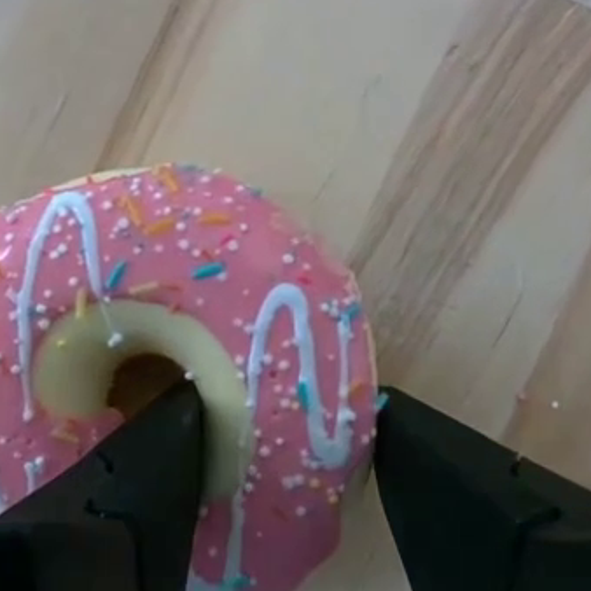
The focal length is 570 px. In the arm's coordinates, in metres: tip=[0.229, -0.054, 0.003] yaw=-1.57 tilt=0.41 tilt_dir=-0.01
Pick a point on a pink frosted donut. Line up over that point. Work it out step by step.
Pink frosted donut: pixel (142, 375)
Going straight down, the gripper lands at: (293, 407)
Offset right in the image: about -0.027 m
Offset up in the image: about 0.007 m
Image right, in the arm's axes = (cos(yaw), sin(yaw)) = (cos(-1.57), sin(-1.57)) = (0.001, -1.000)
Image up, in the arm's axes = (-sin(yaw), cos(yaw)) = (1.000, 0.001)
Move = offset right * image right + offset up * image up = -0.027 * (0.001, -1.000) + 0.007 * (1.000, 0.001) = (0.007, 0.027) m
Goal = tip + move = (0.229, -0.054) + (0.007, 0.027) = (0.236, -0.027) m
Length of the move = sqrt(0.007^2 + 0.027^2) = 0.028 m
Already lined up (within 0.02 m)? 0.028 >= 0.02, so no
